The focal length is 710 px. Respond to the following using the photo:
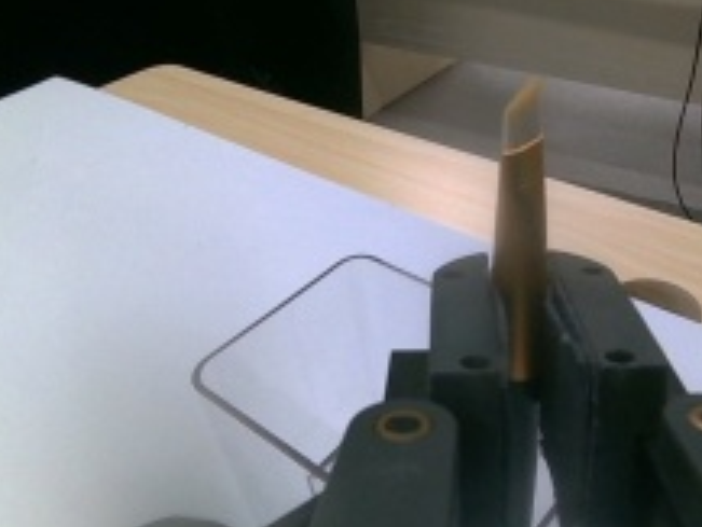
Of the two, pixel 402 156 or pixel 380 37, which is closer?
pixel 402 156

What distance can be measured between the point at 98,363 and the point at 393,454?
0.299 m

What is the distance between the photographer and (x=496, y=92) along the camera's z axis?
2.055 meters

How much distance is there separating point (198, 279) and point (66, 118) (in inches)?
10.63

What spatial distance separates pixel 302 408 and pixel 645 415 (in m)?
0.137

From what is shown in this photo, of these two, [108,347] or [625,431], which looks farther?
[108,347]

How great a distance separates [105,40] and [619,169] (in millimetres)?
1105

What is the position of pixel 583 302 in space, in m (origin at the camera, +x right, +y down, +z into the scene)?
(0.030, 0.005, 0.087)

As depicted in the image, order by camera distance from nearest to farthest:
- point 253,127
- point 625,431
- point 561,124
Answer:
point 625,431 → point 253,127 → point 561,124

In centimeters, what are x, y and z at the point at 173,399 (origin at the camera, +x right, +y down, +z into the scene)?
(-7.4, 5.8, 31.3)

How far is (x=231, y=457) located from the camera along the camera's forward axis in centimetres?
18.6

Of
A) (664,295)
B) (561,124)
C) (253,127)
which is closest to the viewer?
(664,295)

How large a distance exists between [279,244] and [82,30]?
1062 millimetres

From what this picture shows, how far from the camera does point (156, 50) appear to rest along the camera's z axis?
4.690 ft

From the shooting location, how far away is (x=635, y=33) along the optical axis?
134.8cm

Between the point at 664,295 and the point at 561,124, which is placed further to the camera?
the point at 561,124

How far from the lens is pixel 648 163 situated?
5.174ft

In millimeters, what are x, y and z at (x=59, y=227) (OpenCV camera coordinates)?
(-168, -21, 443)

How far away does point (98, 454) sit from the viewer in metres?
0.294

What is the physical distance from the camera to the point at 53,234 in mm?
438

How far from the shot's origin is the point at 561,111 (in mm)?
1847

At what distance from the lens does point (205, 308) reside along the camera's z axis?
0.360 metres

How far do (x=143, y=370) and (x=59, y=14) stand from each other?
3.627ft
